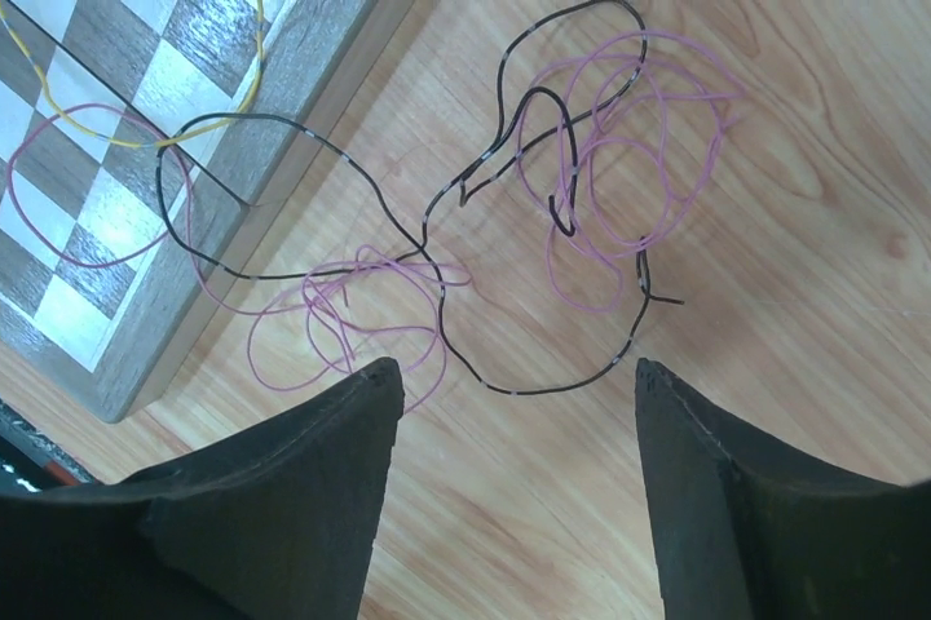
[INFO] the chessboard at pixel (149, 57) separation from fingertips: 170 mm
